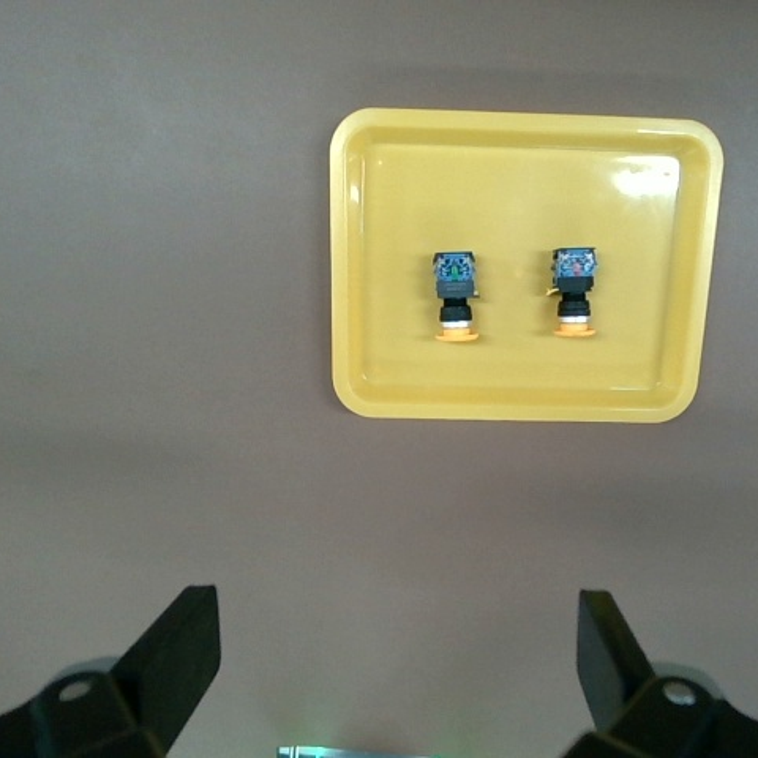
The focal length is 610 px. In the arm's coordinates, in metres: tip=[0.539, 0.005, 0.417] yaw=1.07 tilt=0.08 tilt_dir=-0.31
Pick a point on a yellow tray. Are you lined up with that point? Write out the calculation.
Yellow tray: at (509, 188)
Spot straight below the gripper: (421, 358)
Offset right in the image ≈ 0.080 m
Offset up in the image ≈ 0.152 m
Image right, in the arm's axes = (cos(yaw), sin(yaw)) = (cos(1.07), sin(1.07)) = (0.480, 0.877)
Image up, in the arm's axes = (-sin(yaw), cos(yaw)) = (-0.877, 0.480)
Move = offset right * image right + offset up * image up = 0.080 * (0.480, 0.877) + 0.152 * (-0.877, 0.480) = (-0.095, 0.143) m
Target = tip + move = (0.539, 0.005) + (-0.095, 0.143) = (0.444, 0.148) m
Length of the move = sqrt((-0.095)^2 + 0.143^2) = 0.172 m
Lined up (within 0.02 m)? 0.172 >= 0.02, so no
